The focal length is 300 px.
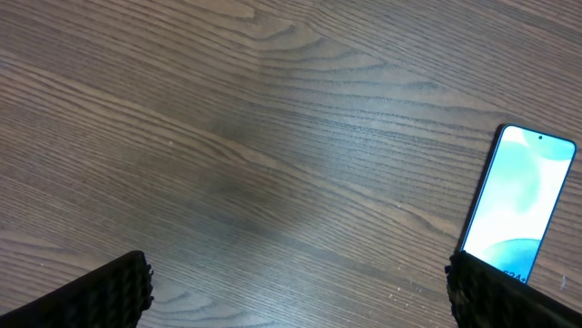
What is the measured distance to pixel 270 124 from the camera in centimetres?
28.6

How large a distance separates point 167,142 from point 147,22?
113 mm

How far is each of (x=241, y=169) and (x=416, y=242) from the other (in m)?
0.19

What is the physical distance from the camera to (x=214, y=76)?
0.28 meters

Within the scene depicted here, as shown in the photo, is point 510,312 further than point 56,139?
No

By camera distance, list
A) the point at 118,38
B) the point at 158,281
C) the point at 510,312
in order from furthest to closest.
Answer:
the point at 158,281, the point at 118,38, the point at 510,312

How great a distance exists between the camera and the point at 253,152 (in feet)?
0.95

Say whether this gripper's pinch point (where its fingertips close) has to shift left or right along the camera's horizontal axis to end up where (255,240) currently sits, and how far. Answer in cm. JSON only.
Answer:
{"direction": "left", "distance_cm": 3.6}

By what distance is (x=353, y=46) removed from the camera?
10.96 inches

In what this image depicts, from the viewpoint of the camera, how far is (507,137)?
280 millimetres

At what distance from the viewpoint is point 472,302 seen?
7.6 centimetres

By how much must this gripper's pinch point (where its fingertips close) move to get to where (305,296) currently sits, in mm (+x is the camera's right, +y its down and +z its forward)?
(15, 103, 210)

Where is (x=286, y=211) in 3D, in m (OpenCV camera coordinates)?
(-0.005, 0.047, 0.295)

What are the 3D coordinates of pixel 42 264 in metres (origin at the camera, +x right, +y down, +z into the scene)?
(-0.256, 0.102, 0.300)

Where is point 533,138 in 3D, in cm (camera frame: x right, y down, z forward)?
(23.1, -2.5, 28.0)

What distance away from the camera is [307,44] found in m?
0.28

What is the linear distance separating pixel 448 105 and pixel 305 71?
5.63 inches

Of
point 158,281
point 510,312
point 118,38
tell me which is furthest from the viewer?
point 158,281

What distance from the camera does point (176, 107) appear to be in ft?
0.93

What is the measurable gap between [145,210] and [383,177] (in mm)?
239

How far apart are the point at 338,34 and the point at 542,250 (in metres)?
0.30

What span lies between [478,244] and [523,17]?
22.2cm

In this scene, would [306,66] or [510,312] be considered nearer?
[510,312]

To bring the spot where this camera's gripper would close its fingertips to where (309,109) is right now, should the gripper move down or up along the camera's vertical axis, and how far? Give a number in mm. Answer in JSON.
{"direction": "up", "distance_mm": 86}

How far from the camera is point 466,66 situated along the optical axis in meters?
0.28

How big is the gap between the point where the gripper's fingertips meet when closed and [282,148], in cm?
19.9

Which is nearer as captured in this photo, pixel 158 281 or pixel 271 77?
pixel 271 77
